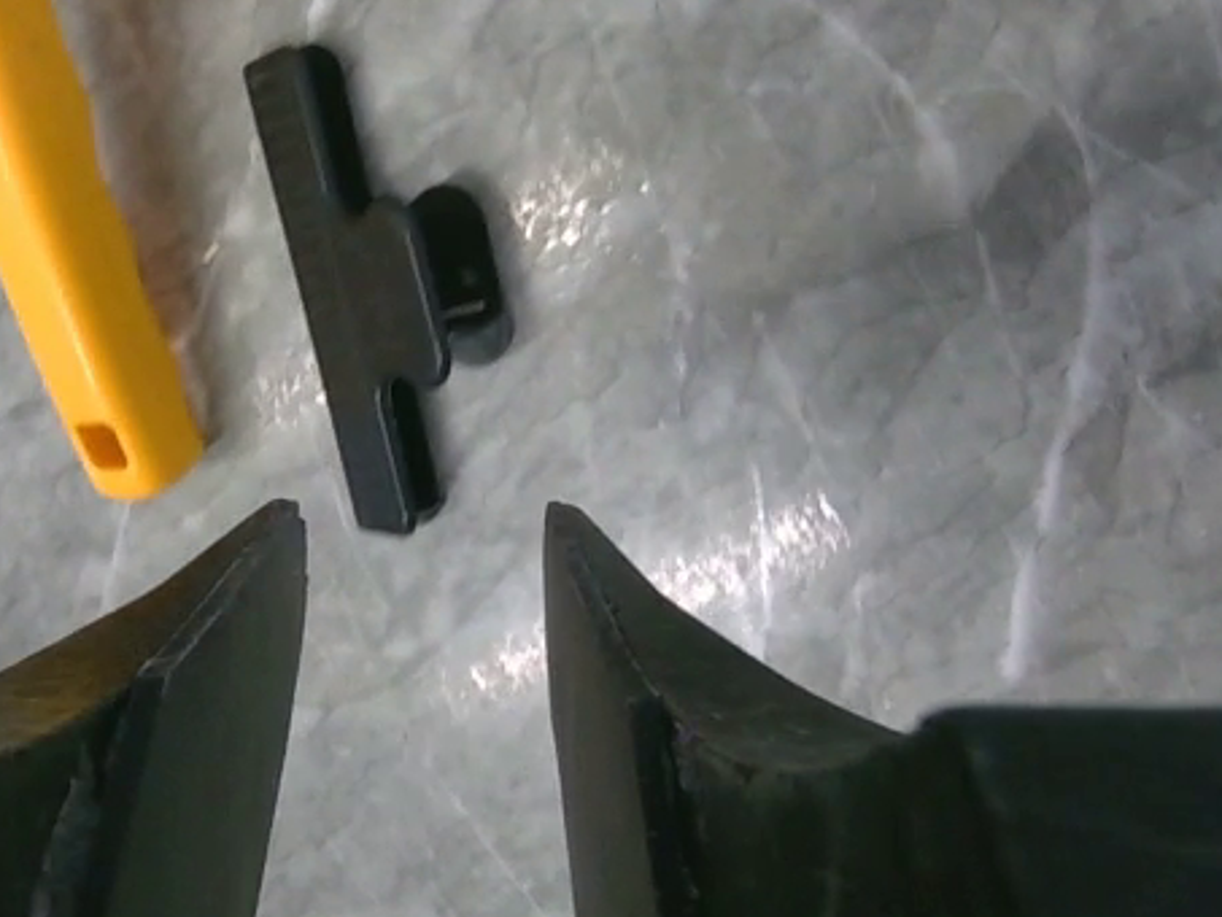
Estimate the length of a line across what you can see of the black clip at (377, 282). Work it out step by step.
Physical size ~ 4.1 cm
Endpoints: (302, 301), (493, 253)
Size in the image = sqrt((493 - 302)**2 + (301 - 253)**2) = 197 px
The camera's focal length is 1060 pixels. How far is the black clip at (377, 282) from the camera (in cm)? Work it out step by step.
Depth = focal length * physical size / size in the image = 1060 * 4.1 / 197 = 22.1 cm
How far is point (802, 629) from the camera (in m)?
0.20
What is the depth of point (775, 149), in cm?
17.9
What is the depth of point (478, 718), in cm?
23.8
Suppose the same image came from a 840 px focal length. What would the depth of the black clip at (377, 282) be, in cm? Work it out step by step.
Depth = focal length * physical size / size in the image = 840 * 4.1 / 197 = 17.5 cm
